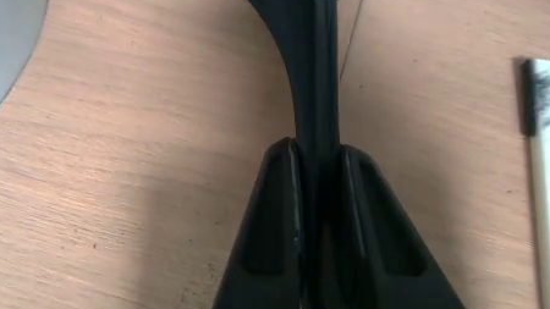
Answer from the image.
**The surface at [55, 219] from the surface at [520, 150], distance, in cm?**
Roughly 17.5 centimetres.

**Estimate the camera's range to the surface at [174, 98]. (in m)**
It's about 0.160 metres away.

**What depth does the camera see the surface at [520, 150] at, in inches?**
It's roughly 6.0 inches from the lens.

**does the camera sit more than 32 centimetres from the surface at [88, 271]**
No

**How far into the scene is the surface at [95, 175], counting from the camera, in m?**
Maybe 0.149 metres.

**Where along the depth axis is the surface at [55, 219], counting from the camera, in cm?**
Around 14.2 centimetres.

